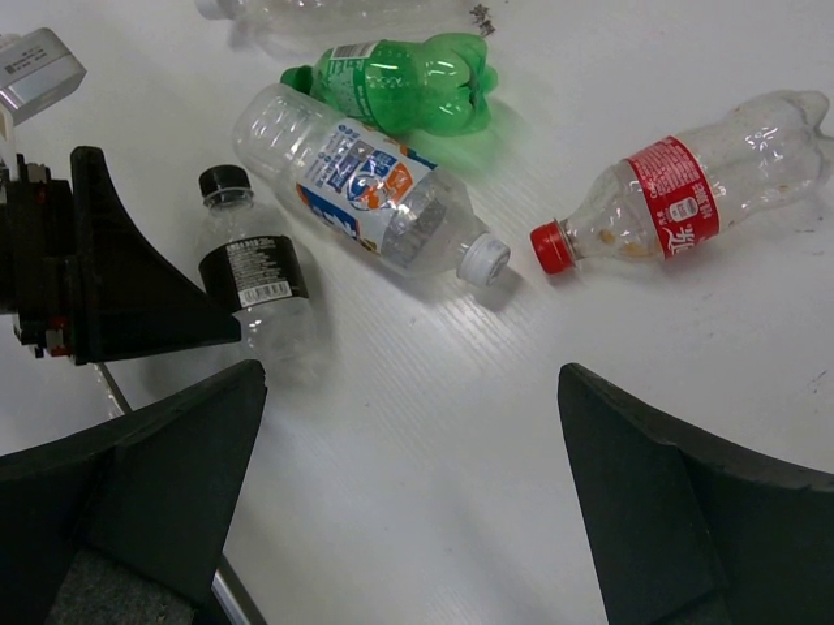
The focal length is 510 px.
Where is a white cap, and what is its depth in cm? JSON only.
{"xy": [488, 254], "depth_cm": 28.5}
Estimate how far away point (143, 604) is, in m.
0.089
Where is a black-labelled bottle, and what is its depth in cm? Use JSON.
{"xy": [250, 270], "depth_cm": 31.0}
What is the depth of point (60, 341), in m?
0.238
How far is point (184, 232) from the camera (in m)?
0.395
